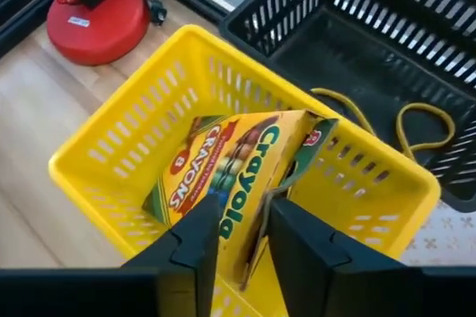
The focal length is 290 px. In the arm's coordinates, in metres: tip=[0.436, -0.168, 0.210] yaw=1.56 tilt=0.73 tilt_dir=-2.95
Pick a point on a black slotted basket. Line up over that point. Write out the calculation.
Black slotted basket: pixel (396, 53)
Spot straight below the gripper: (249, 212)
Gap right in the picture: about 0.101 m
Gap up in the picture: about 0.124 m
Picture right, in the arm's axes = (cos(yaw), sin(yaw)) = (cos(1.56), sin(1.56)) = (0.011, 1.000)
Picture up, in the arm's axes = (-sin(yaw), cos(yaw)) = (-1.000, 0.011)
Move = gap right * picture right + gap up * picture up = 0.101 * (0.011, 1.000) + 0.124 * (-1.000, 0.011) = (-0.123, 0.102) m
Target = tip + move = (0.436, -0.168) + (-0.123, 0.102) = (0.313, -0.066) m
Length of the move = sqrt((-0.123)^2 + 0.102^2) = 0.160 m
Lined up before the move (within 0.02 m)? 0.160 >= 0.02, so no
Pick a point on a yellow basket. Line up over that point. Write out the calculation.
Yellow basket: pixel (366, 189)
Spot straight below the gripper: (249, 212)
Gap right in the picture: about 0.060 m
Gap up in the picture: about 0.022 m
Picture right, in the arm's axes = (cos(yaw), sin(yaw)) = (cos(1.56), sin(1.56)) = (0.011, 1.000)
Picture up, in the arm's axes = (-sin(yaw), cos(yaw)) = (-1.000, 0.011)
Move = gap right * picture right + gap up * picture up = 0.060 * (0.011, 1.000) + 0.022 * (-1.000, 0.011) = (-0.021, 0.060) m
Target = tip + move = (0.436, -0.168) + (-0.021, 0.060) = (0.415, -0.108) m
Length of the move = sqrt((-0.021)^2 + 0.060^2) = 0.064 m
Lined up before the move (within 0.02 m)? 0.064 >= 0.02, so no
